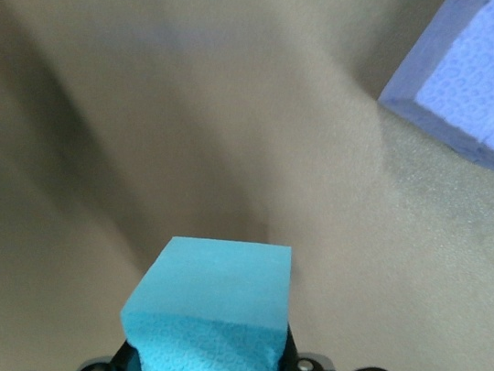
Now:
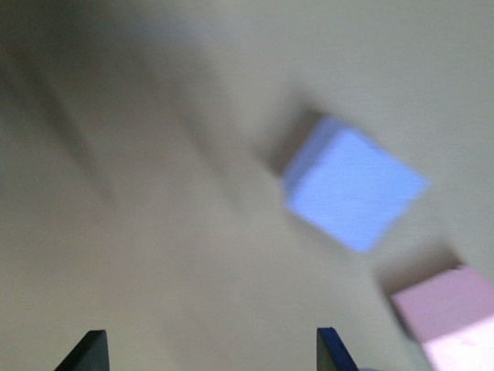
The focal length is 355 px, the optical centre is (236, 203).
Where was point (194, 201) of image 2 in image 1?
[242, 143]
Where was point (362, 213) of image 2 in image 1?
out of view
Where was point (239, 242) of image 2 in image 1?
[310, 207]
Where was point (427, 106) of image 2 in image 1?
out of view
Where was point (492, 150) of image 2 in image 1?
out of view
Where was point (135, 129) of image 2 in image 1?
[156, 33]
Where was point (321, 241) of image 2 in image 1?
[445, 203]
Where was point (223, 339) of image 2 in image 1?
hidden
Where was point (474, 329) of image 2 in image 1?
out of view
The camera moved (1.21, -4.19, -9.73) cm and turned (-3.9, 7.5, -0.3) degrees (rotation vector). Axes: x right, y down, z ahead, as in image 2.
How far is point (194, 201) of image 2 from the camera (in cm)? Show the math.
Same point in image 1: (242, 143)
Lens distortion: small
Corrected for the turn = (242, 143) rotated by (3.9, -7.5, 0.3) degrees = (195, 117)
Disparity in y = 117 - 201 = -84 px
Pixels from centre = 117 - 203 = -86 px
Depth = (focal length * move down - pixels from centre * move ahead) / disparity = (355 * (-4.19) - (-86) * (-9.73)) / (-84) = (-1487.45 - 836.78) / (-84) = -2324.23 / (-84) = 27.7 cm
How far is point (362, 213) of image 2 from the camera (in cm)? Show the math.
Same point in image 1: out of view, so can't triangulate
Estimated depth ~ 21.1 cm
